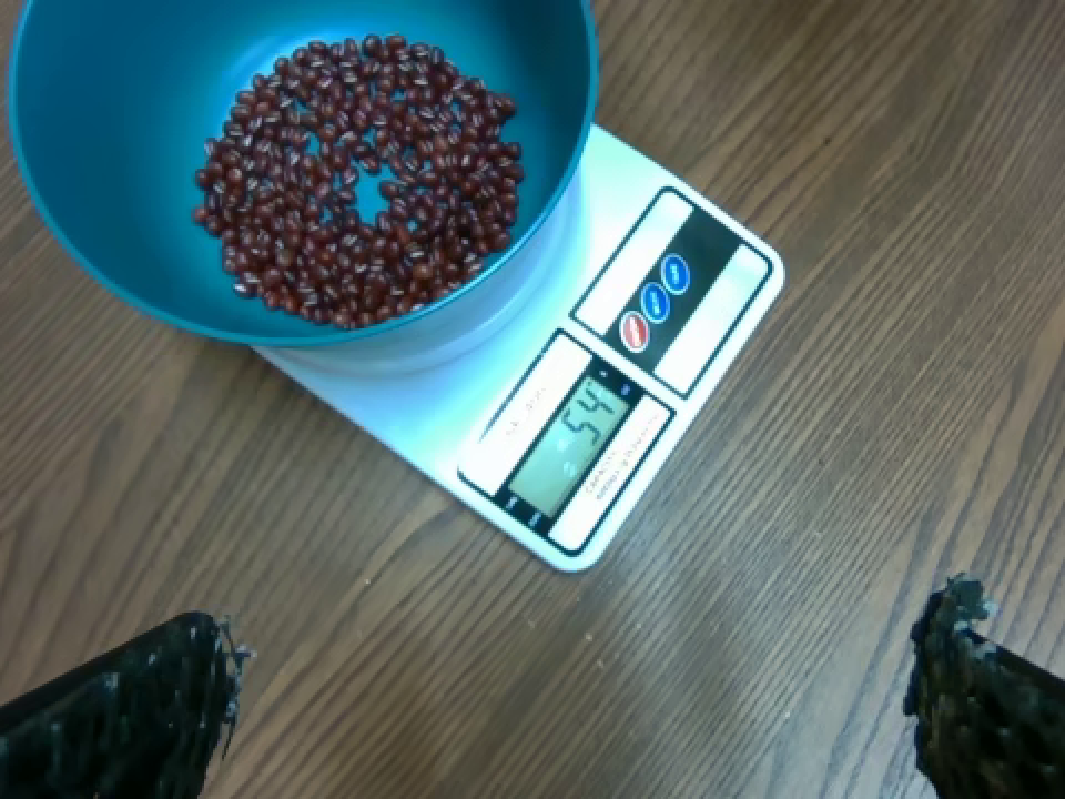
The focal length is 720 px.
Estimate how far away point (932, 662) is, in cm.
9.4
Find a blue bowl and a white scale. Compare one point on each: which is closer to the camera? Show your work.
Blue bowl: pixel (129, 67), depth: about 23.6 cm
White scale: pixel (535, 391), depth: about 27.0 cm
Comparison: 23.6 < 27.0
Answer: blue bowl
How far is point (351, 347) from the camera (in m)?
0.245
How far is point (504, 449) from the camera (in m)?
0.267
